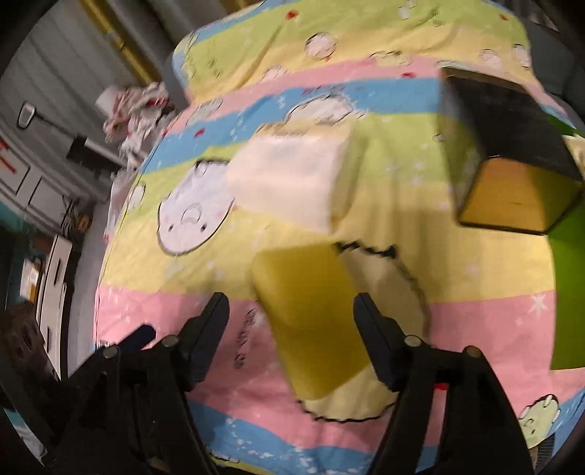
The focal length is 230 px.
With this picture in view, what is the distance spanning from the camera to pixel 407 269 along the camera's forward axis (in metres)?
0.166

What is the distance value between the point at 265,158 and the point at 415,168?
0.510 ft

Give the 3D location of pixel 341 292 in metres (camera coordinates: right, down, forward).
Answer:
(0.032, 0.036, 0.149)

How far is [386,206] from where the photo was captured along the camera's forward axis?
196 millimetres

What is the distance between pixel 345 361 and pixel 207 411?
0.484ft

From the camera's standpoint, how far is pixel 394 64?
303 mm

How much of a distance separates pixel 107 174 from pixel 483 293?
1.541 meters

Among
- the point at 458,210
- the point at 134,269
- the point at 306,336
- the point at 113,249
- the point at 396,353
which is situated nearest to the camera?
the point at 396,353

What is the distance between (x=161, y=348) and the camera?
0.067m

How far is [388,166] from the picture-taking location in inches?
8.46

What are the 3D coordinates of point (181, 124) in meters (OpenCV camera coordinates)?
(-0.269, -0.275, 0.440)

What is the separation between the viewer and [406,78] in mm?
274

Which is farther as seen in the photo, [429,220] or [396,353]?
[429,220]

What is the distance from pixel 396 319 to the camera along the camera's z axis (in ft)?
0.501

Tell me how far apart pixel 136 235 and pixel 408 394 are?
1.324 feet

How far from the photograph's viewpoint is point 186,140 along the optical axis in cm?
39.4

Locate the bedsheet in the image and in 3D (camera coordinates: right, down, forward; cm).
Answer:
(146, 256), at (-22.1, 2.6, 28.4)

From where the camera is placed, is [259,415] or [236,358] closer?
[259,415]
